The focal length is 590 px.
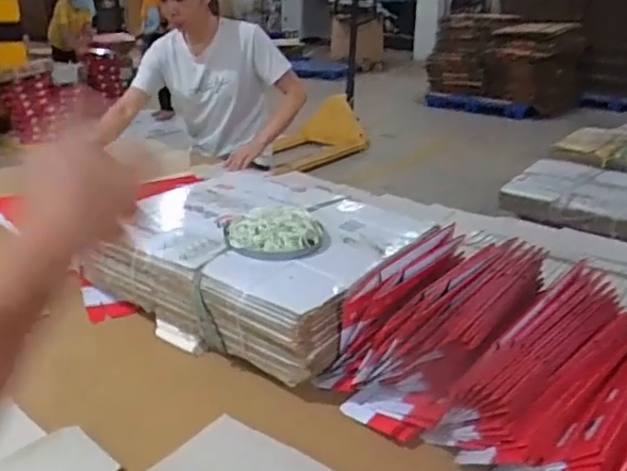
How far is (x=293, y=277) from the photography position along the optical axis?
0.89 metres

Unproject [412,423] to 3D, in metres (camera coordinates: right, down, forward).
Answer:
(0.131, 0.248, 0.780)

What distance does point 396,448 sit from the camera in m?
0.79

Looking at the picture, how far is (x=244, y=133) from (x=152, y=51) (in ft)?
1.34

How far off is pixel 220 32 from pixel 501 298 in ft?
4.66

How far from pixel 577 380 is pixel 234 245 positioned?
0.53 meters

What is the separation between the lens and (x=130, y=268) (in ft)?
3.22

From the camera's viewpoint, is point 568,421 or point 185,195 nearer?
point 568,421

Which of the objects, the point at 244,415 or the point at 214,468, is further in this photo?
the point at 244,415

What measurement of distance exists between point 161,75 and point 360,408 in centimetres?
150.0

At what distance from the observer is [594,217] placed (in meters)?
2.02

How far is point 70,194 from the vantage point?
313mm

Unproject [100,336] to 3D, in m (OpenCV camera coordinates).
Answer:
(-0.362, 0.171, 1.006)

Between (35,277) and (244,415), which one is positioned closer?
(35,277)

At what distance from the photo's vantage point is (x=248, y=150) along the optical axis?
1954 mm

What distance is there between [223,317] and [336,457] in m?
0.26

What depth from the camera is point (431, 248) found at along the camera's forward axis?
1007 mm

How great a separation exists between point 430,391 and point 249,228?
385 millimetres

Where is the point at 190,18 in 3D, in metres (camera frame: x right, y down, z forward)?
(-0.379, -0.664, 1.814)

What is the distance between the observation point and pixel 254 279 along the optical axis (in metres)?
0.87

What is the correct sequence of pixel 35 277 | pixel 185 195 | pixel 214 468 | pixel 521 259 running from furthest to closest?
pixel 185 195, pixel 521 259, pixel 214 468, pixel 35 277

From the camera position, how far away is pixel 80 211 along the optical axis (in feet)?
1.06

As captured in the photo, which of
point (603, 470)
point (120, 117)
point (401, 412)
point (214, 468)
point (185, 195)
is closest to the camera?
point (603, 470)
